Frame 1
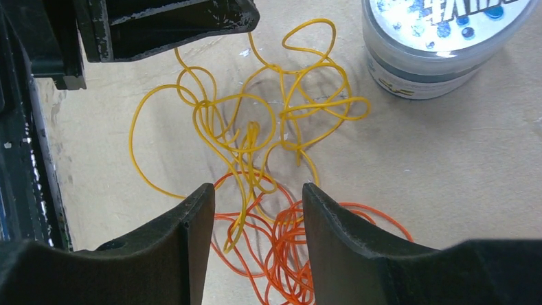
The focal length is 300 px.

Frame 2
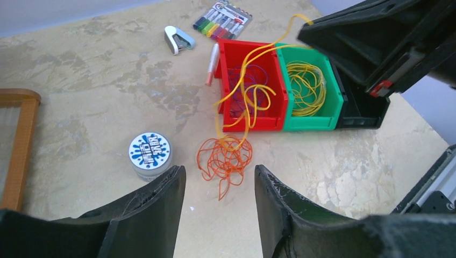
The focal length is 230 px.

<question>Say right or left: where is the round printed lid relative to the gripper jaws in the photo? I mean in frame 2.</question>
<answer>left</answer>
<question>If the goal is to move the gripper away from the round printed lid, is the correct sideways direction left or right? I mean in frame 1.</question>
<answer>left</answer>
